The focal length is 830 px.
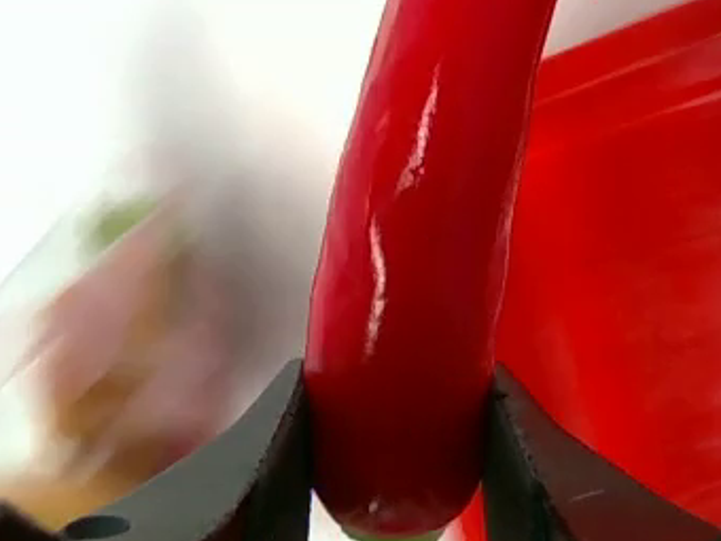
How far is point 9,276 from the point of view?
0.628 meters

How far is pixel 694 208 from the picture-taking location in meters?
0.303

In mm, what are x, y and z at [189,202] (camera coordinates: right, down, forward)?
(-99, -39, 491)

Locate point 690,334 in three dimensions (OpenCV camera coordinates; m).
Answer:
(0.127, 0.025, 0.312)

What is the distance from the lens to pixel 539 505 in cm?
8.4

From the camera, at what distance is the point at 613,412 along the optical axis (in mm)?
334

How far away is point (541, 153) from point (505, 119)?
21.9 centimetres

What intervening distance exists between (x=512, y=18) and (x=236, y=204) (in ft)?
1.182

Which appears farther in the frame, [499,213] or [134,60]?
[134,60]

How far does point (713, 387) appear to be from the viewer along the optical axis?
1.018 ft

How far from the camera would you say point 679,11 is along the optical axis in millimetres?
239

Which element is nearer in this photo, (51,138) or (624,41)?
(624,41)

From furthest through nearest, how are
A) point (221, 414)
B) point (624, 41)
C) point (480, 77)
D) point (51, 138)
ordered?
point (51, 138) > point (221, 414) > point (624, 41) > point (480, 77)

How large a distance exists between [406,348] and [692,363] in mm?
229

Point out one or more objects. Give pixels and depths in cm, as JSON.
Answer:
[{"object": "long glossy red toy pepper", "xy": [427, 192], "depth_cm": 11.8}]

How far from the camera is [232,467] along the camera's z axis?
9.7 centimetres

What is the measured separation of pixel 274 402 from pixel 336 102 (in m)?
0.302

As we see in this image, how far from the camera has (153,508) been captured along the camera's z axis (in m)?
0.084
